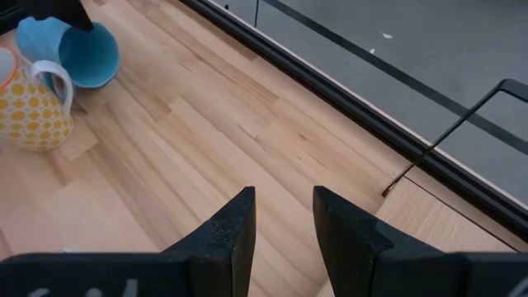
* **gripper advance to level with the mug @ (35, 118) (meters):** 0.188
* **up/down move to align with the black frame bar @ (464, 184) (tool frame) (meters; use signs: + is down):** 0.082
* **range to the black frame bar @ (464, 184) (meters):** 0.294
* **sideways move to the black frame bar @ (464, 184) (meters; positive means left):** -0.214
